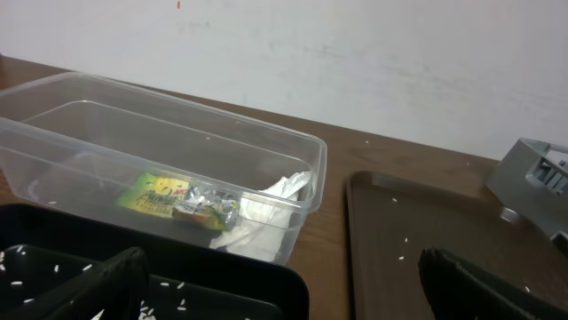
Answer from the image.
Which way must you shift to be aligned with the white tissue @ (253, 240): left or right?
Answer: left
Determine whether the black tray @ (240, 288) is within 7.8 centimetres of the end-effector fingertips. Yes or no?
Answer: no
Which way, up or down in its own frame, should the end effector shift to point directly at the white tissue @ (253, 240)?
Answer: down
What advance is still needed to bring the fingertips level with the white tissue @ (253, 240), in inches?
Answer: 5.5
